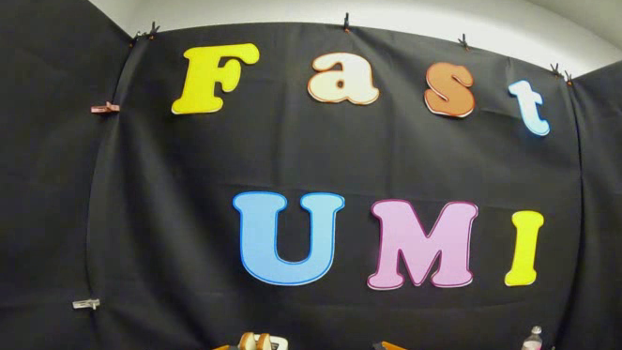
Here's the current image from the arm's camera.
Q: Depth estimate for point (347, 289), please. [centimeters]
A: Its depth is about 82.9 centimeters.
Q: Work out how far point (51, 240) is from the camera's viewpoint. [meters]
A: About 0.604 meters from the camera.
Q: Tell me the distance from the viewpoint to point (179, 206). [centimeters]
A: I'd estimate 88.1 centimeters.
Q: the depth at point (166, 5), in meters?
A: The camera is 1.109 meters from point (166, 5).
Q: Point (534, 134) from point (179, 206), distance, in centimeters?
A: Just about 132.0 centimeters.
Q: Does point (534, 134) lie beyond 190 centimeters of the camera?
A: no
